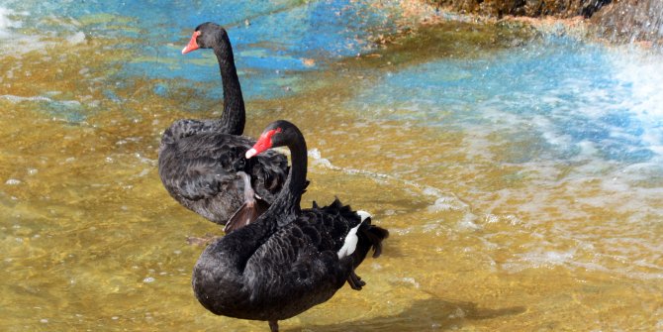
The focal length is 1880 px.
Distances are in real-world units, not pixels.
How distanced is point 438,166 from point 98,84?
203 inches

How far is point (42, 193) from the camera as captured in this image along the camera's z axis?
1374cm

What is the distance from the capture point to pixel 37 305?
34.2ft

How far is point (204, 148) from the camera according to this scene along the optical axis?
498 inches

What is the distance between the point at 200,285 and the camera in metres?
8.96

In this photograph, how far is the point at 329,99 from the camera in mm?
18328

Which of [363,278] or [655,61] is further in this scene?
[655,61]

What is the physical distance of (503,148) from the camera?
51.4 ft

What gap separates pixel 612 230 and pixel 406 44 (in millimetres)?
9234

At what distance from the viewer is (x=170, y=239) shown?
41.2ft

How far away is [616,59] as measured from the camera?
20.7 m

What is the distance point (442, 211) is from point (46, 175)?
3157 mm

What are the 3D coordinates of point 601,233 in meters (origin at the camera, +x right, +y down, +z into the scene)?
(1.80, 0.45, 12.55)

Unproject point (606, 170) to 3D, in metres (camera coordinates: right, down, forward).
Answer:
(2.14, 0.04, 14.66)

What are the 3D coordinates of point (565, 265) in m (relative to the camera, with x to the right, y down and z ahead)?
(1.45, 0.61, 11.66)

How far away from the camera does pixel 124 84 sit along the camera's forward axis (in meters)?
19.1

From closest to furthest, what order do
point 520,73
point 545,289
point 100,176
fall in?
point 545,289 < point 100,176 < point 520,73

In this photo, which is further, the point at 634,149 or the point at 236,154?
the point at 634,149

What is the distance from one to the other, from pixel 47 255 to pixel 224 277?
126 inches

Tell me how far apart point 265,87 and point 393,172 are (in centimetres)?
436

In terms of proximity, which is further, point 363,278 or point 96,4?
point 96,4

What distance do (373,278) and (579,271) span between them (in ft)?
4.15

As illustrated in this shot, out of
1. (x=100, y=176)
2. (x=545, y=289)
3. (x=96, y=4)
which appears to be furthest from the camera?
(x=96, y=4)
